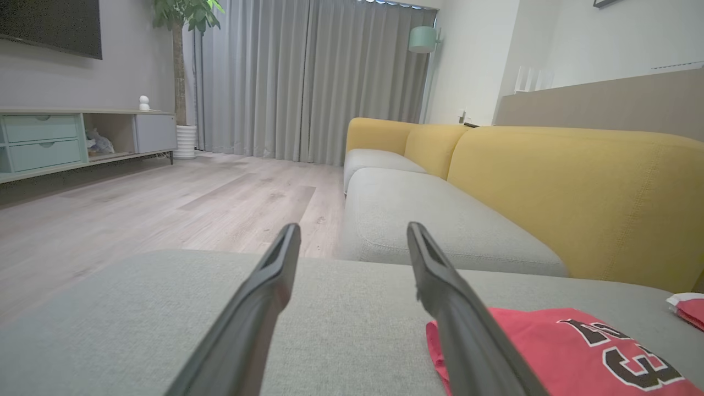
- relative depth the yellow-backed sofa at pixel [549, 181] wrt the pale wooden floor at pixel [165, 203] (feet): -2.6
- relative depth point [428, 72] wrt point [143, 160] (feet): 2.3
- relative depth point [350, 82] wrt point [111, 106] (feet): 4.0
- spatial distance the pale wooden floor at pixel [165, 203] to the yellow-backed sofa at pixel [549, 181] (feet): 6.2
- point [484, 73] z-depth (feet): 6.2
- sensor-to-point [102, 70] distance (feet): 6.6
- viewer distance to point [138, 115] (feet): 6.7
